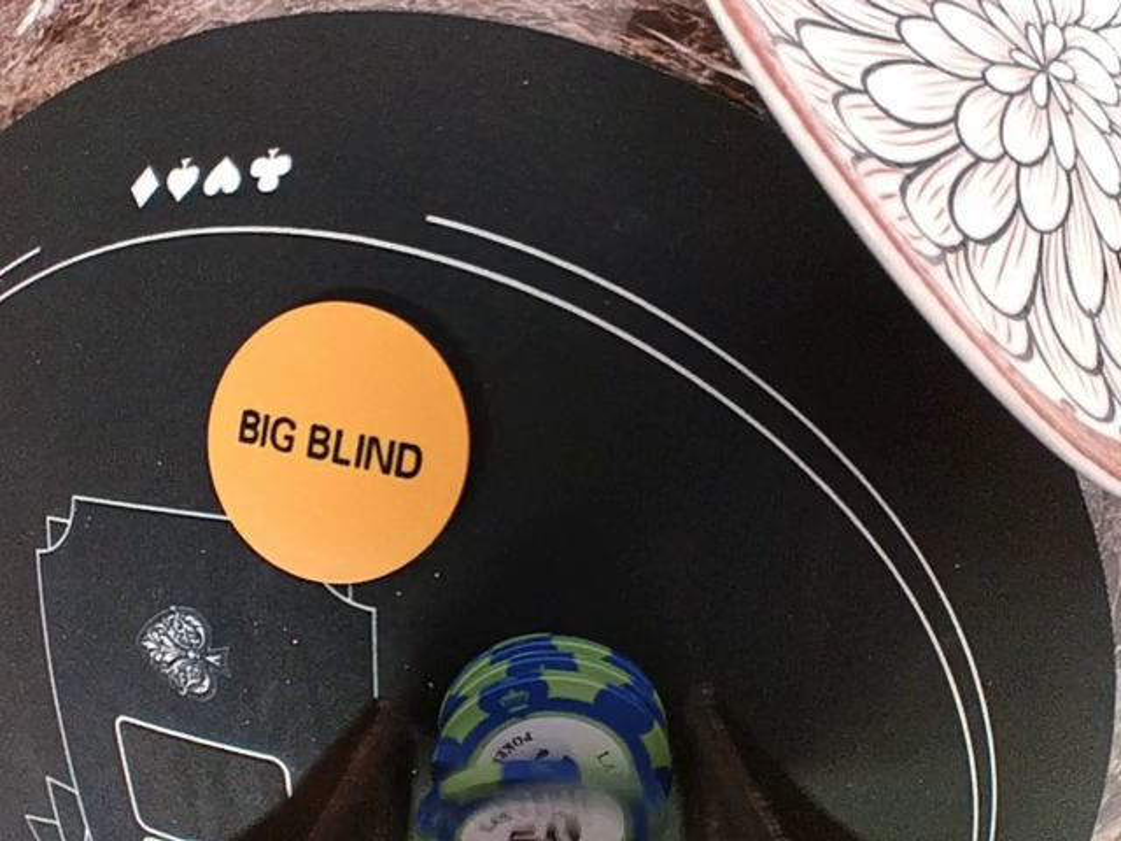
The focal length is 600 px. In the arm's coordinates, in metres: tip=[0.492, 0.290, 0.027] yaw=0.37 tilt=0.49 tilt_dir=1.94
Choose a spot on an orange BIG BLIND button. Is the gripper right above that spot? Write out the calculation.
Orange BIG BLIND button: pixel (340, 437)
Where the gripper would land: (547, 726)
Gap right in the picture ≈ -0.035 m
Gap up in the picture ≈ 0.050 m
Picture right, in the arm's axes = (cos(yaw), sin(yaw)) = (cos(0.37), sin(0.37)) = (0.932, 0.362)
Picture up, in the arm's axes = (-sin(yaw), cos(yaw)) = (-0.362, 0.932)
Move = gap right · picture right + gap up · picture up = -0.035 · (0.932, 0.362) + 0.050 · (-0.362, 0.932) = (-0.051, 0.034) m
Goal = tip + move = (0.492, 0.290) + (-0.051, 0.034) = (0.441, 0.324) m
Length of the move = √((-0.051)² + 0.034²) = 0.061 m
Lined up (within 0.02 m)? 0.061 ≥ 0.02, so no
